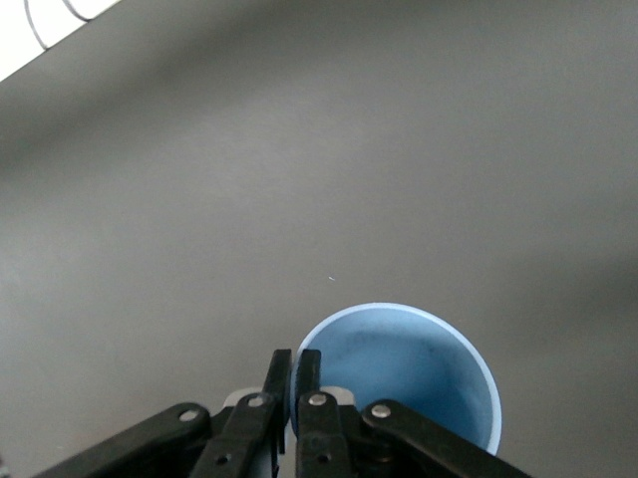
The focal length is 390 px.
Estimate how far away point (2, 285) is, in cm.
74.6
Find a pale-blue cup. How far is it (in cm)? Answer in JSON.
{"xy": [400, 368], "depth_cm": 18.1}
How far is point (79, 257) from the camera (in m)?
0.673
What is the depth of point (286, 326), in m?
0.580
